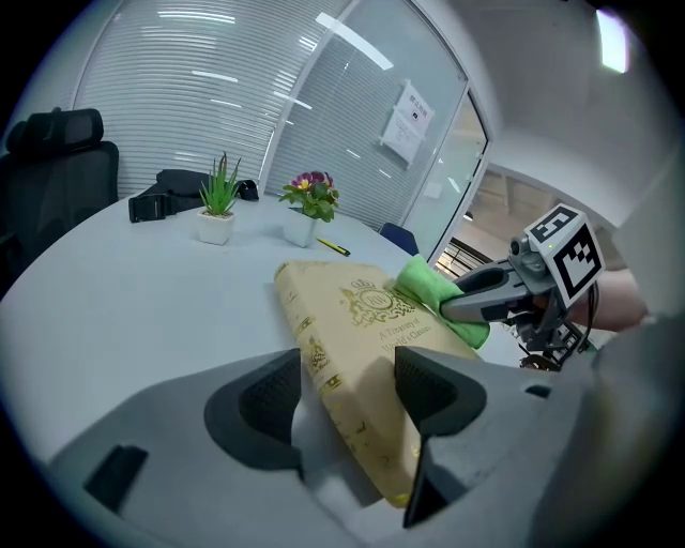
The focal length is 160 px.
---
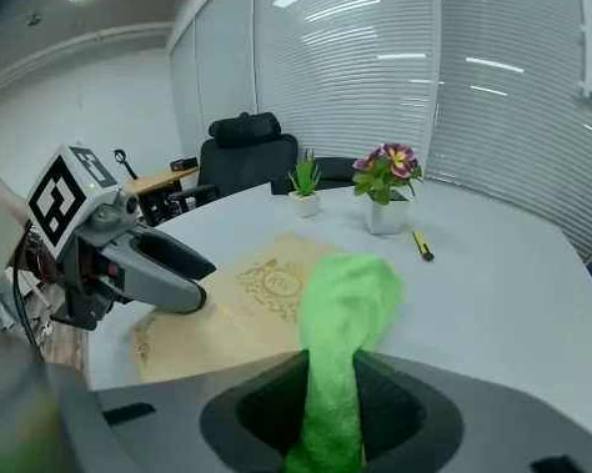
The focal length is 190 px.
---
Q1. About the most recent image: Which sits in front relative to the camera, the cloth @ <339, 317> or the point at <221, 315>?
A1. The cloth @ <339, 317>.

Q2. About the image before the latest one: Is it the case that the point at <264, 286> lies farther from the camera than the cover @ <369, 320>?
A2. Yes.

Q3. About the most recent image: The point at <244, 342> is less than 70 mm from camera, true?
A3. No.

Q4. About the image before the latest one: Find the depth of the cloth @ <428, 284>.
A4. 177 mm.

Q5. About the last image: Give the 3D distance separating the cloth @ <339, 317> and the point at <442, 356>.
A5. 128 mm.

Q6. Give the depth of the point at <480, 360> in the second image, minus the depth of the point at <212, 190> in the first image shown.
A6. -84 mm.

